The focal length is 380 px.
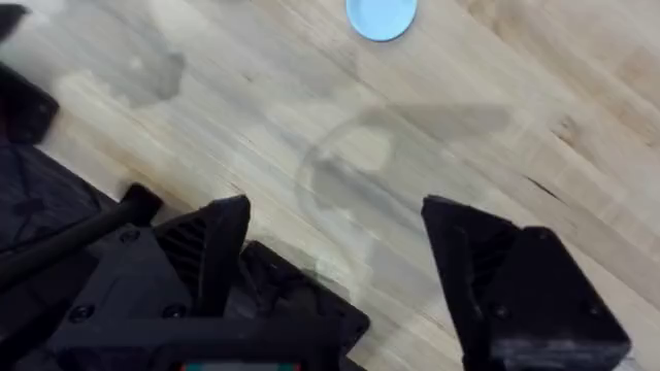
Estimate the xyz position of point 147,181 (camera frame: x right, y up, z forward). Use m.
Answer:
(-0.248, -0.002, 0.502)

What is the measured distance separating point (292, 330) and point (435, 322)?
48.6 cm

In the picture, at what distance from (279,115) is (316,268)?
0.696 feet

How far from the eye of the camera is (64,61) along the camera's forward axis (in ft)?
1.524

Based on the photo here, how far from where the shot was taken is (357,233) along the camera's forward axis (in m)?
0.503

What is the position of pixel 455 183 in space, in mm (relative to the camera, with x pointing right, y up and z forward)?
(153, -5, 480)

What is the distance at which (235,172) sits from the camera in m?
0.492

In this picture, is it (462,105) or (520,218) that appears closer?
(462,105)

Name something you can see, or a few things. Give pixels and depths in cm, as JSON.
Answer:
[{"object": "light blue plate", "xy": [382, 15], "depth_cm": 42.8}]

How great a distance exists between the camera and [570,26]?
42.7 centimetres

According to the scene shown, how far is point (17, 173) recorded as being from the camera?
1.346m

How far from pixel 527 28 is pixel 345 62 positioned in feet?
0.690

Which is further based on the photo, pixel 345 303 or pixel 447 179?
pixel 345 303

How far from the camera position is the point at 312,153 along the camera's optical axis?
0.481 m

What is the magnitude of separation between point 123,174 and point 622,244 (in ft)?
2.170

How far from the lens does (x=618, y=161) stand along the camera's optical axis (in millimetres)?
463

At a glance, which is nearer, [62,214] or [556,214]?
[556,214]

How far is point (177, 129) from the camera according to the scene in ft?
1.580
